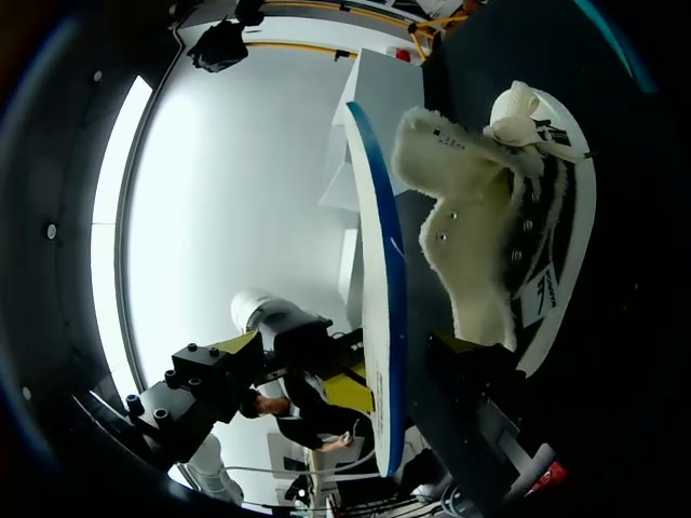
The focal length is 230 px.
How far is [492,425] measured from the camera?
0.143 metres

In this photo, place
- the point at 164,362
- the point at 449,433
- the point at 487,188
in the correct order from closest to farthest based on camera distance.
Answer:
the point at 487,188
the point at 449,433
the point at 164,362

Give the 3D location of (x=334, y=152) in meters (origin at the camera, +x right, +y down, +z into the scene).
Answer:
(-0.036, -0.336, 0.690)

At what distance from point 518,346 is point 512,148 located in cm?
12.8

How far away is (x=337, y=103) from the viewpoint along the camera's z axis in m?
1.509

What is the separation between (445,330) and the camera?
10.34 inches

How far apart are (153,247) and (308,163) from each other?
145.1 cm

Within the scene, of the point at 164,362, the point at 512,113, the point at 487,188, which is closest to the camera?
the point at 512,113

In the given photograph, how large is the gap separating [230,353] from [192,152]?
1.925m

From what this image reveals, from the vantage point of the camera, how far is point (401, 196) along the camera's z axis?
1.460 ft

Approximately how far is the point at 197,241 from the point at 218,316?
60.5 centimetres

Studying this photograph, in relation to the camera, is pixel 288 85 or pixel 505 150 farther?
pixel 288 85

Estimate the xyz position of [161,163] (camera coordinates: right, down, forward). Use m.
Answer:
(-1.528, -0.767, 1.317)

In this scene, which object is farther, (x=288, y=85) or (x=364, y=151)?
(x=288, y=85)

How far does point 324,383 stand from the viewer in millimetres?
161

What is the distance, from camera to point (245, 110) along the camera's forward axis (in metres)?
1.393

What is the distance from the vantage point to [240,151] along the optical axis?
4.726ft

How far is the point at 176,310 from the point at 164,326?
0.207m

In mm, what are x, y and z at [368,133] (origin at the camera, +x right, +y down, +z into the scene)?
(9, -48, 81)

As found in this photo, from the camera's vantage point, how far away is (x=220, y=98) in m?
1.334

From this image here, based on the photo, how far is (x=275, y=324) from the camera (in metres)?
0.249

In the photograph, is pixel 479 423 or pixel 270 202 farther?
pixel 270 202

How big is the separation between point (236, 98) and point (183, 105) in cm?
55.0
